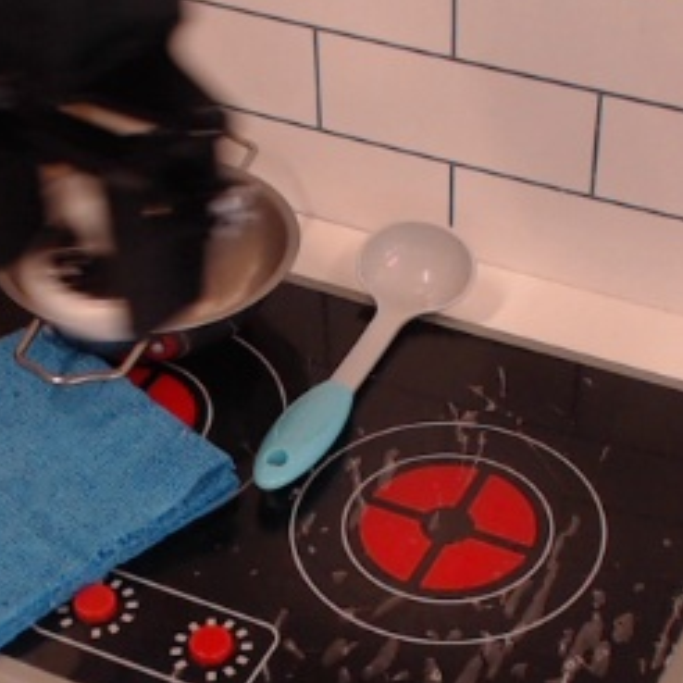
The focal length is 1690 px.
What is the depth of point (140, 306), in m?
0.407
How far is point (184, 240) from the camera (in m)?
0.415
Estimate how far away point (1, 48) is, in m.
0.387
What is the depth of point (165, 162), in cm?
38.3
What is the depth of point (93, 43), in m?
0.382
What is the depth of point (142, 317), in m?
0.410
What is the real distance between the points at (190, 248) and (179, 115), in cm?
5.2
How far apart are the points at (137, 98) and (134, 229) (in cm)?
2.9
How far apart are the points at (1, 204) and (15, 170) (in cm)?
0.9
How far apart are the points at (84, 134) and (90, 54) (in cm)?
2.3
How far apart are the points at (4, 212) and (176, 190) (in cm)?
7.1
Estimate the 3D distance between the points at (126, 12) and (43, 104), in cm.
3.8
